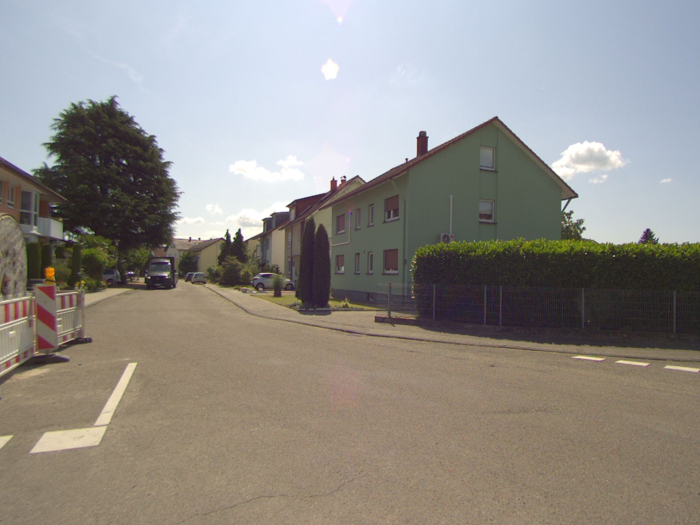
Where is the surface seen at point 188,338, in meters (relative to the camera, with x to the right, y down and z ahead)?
(-3.35, 1.51, 9.04)

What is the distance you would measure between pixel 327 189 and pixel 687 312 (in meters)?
37.6

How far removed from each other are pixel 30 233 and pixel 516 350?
3166 centimetres

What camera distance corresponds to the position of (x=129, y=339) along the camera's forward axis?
8.95 meters

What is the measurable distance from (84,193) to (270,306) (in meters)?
32.6

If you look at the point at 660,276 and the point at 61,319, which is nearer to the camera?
the point at 61,319

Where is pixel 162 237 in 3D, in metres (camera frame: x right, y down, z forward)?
(-19.93, -2.56, 46.31)

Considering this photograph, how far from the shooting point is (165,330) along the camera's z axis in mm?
10351

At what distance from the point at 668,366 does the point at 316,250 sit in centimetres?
1293

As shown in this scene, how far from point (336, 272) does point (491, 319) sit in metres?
19.1

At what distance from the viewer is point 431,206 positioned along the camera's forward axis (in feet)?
72.5

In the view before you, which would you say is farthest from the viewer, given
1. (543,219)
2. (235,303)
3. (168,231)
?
(168,231)

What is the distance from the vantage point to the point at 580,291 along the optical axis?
11826mm

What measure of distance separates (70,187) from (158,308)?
32267 millimetres

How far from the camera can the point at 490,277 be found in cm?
1243

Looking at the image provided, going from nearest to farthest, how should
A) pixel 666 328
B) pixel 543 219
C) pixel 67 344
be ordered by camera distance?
1. pixel 67 344
2. pixel 666 328
3. pixel 543 219

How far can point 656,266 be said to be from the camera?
37.6ft

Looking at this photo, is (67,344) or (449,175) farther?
(449,175)

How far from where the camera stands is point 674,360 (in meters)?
8.09

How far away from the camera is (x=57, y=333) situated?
27.0ft

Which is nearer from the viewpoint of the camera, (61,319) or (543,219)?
(61,319)

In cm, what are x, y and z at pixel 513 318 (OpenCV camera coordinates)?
(458, 151, 1220)

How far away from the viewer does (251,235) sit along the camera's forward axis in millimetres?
70649
